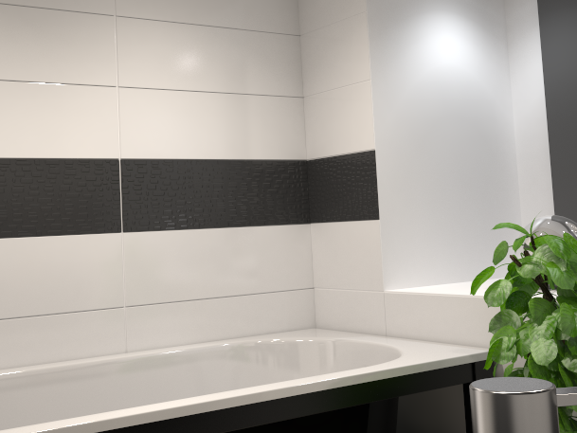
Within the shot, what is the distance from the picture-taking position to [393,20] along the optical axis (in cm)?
343

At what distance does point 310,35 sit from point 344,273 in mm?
1046

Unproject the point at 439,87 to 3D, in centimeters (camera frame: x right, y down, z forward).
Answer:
(64, -55, 357)

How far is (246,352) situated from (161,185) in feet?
2.43

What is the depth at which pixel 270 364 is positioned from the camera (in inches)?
133

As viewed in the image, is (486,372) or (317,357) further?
(317,357)

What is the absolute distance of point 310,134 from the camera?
3680 millimetres

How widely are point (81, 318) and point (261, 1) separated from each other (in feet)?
5.07

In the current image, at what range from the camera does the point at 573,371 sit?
2299mm

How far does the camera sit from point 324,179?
361 cm

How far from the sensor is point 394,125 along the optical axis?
3.41 metres

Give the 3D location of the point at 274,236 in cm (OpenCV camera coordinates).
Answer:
(-6, 8, 359)

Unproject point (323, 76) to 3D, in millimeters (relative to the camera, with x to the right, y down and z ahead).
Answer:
(151, -604, 3589)

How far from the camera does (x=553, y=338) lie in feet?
7.55

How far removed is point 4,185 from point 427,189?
1678mm

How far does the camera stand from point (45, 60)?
303 centimetres

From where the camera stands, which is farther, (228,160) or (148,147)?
(228,160)

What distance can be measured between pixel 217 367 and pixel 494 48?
1.87 m

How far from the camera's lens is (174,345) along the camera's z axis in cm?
330

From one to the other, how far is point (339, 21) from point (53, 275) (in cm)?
155

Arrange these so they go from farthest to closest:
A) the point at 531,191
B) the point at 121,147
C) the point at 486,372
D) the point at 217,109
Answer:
the point at 531,191
the point at 217,109
the point at 121,147
the point at 486,372

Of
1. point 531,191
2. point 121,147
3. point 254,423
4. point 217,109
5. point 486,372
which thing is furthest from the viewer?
point 531,191
